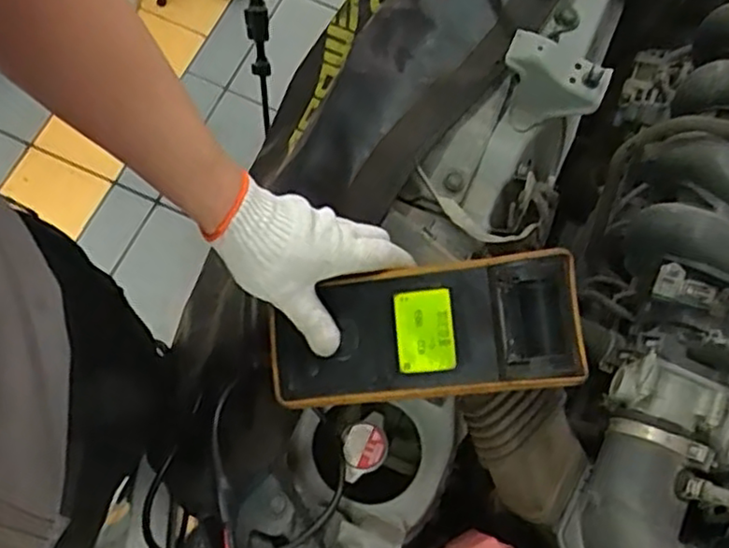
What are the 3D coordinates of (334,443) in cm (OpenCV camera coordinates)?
(-2.6, 14.8, 59.8)

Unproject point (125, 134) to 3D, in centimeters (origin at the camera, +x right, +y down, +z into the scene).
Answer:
(-15.7, -9.2, 45.8)

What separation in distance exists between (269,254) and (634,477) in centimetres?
33.0

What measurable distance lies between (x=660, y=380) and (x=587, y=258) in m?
0.259

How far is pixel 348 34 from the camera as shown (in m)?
0.868

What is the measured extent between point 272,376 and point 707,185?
41.3 cm

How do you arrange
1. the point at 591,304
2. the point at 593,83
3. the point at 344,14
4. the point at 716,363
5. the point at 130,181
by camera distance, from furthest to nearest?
the point at 130,181
the point at 344,14
the point at 591,304
the point at 593,83
the point at 716,363

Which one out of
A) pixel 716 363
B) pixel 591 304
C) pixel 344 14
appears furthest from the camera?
pixel 344 14

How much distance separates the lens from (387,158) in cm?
71.1

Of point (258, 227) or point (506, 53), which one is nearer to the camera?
point (258, 227)

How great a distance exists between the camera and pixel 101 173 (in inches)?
58.71

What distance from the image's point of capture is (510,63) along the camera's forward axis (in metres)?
0.664

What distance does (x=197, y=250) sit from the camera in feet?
4.924

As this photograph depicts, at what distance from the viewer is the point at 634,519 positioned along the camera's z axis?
0.512m

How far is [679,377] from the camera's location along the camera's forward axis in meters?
0.544

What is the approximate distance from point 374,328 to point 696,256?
28.0cm

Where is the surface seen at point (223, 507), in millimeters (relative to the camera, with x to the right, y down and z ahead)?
(-104, 172, 511)

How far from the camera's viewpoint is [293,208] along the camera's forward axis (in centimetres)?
53.5

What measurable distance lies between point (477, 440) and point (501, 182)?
26.0cm

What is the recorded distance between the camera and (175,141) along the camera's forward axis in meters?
0.462

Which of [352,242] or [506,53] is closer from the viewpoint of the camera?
[352,242]

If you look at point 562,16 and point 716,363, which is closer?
point 716,363

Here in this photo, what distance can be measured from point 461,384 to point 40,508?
0.289 meters
